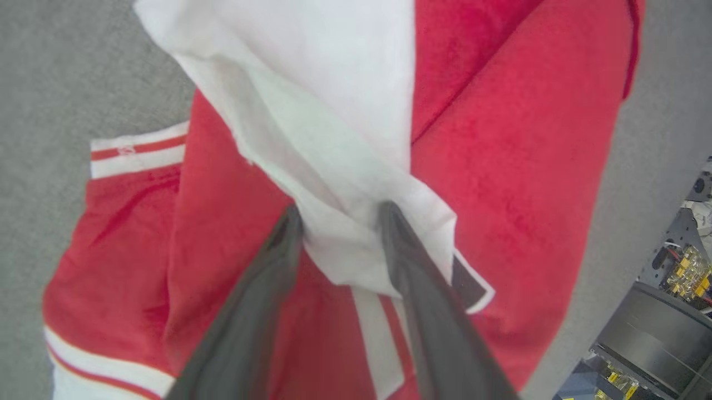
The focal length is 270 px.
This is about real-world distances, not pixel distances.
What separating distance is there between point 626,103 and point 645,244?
10.1cm

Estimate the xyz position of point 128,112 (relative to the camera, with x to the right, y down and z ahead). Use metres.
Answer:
(-0.100, -0.035, 0.119)

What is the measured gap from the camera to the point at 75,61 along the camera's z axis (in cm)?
11.5

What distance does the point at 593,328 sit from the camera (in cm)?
18.1

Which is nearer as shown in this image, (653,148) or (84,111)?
(84,111)

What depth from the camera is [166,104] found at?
12.0cm

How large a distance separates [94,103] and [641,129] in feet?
0.970

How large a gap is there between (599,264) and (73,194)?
0.971ft

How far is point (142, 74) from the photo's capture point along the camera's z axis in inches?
4.64

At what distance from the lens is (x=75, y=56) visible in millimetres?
115

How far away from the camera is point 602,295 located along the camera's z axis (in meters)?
0.176

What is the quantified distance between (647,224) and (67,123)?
1.110ft

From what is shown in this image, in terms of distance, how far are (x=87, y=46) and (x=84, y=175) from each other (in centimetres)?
5.7

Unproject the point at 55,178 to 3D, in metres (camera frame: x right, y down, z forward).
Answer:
(-0.137, -0.005, 0.119)

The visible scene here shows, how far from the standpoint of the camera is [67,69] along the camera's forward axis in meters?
0.115

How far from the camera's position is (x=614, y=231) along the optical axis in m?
0.168

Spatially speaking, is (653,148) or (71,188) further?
(653,148)

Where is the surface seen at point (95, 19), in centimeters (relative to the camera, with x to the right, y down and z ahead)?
(-11.4, -7.6, 11.4)

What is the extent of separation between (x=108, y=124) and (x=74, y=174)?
29 mm

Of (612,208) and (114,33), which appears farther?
(612,208)

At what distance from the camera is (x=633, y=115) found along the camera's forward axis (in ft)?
0.509
